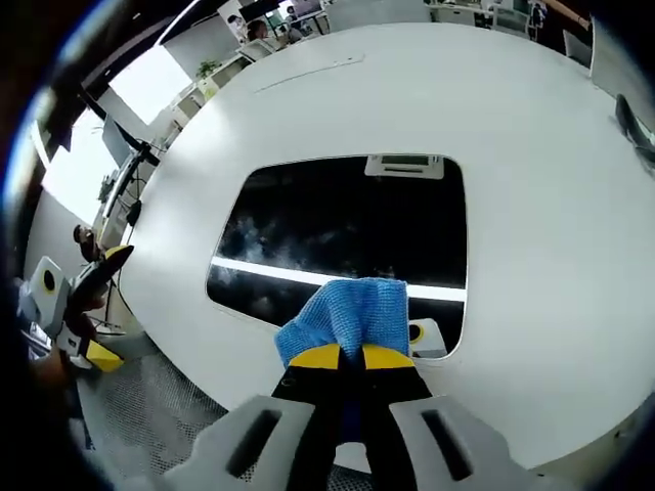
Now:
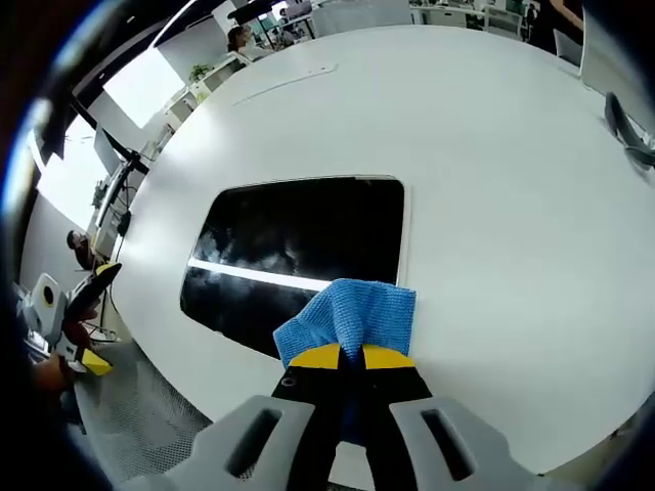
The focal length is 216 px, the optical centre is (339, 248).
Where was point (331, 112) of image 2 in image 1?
[366, 98]
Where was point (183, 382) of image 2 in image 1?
[204, 378]
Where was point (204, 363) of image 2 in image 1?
[232, 357]
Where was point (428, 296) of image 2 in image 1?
[486, 270]
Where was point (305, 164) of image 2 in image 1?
[348, 144]
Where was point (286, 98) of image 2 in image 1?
[312, 85]
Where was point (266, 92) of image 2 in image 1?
[289, 80]
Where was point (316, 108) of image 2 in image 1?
[349, 95]
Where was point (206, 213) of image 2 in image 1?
[233, 193]
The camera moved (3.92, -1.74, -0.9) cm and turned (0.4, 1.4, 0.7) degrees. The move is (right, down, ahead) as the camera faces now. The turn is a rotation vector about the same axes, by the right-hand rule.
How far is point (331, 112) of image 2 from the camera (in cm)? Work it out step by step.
Match in image 1: (366, 98)
Lens distortion: too large to triangulate
Estimated depth: about 25.2 cm
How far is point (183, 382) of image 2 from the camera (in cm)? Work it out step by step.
Match in image 1: (204, 378)
Lens distortion: too large to triangulate
Estimated depth: about 16.1 cm
